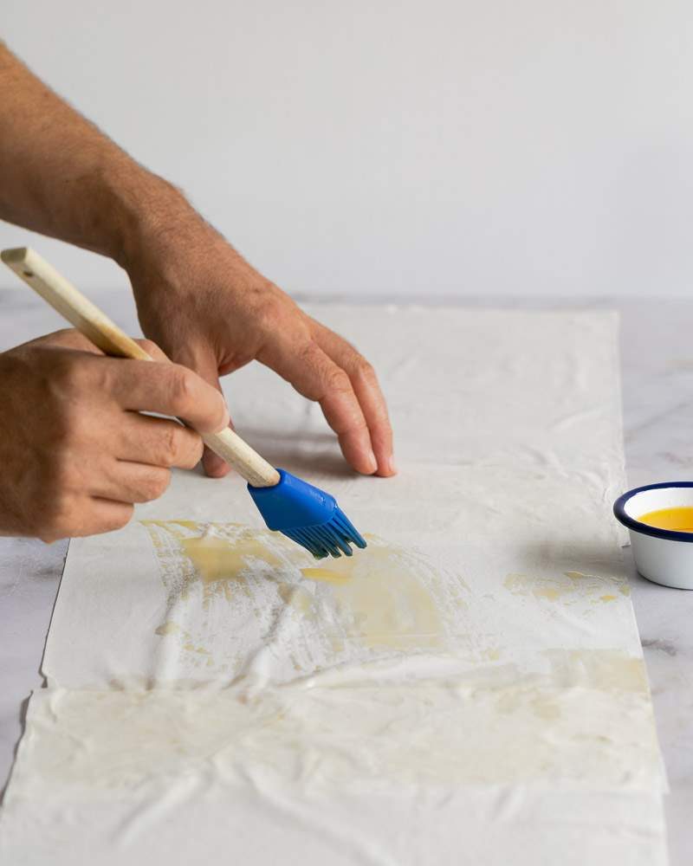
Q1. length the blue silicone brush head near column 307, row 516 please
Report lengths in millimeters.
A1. 68 millimeters, roughly.

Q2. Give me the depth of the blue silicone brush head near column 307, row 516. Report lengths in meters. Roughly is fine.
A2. The blue silicone brush head near column 307, row 516 sits about 0.91 meters away.

